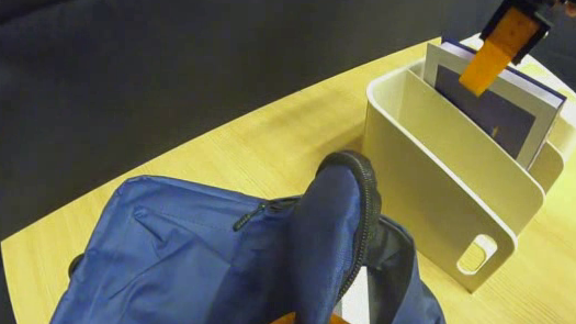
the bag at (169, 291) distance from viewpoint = 29.6 cm
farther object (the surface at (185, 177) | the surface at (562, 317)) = the surface at (185, 177)
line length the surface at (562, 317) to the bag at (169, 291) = 49.2 cm
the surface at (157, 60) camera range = 41.6 cm
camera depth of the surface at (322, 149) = 57.7 cm
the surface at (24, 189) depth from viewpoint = 40.5 cm
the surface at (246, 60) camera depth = 51.8 cm
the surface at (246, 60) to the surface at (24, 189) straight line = 40.2 cm
